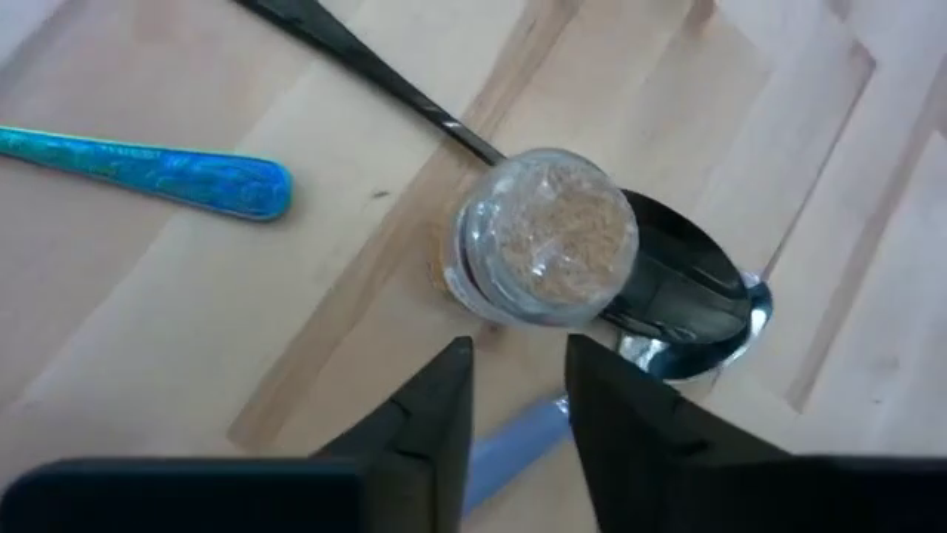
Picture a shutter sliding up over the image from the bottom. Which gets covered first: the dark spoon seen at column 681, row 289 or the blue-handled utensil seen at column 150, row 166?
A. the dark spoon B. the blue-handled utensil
A
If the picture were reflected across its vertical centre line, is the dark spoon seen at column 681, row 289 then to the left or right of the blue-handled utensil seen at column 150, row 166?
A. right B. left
B
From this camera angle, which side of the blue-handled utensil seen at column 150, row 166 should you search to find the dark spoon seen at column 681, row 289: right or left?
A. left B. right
B
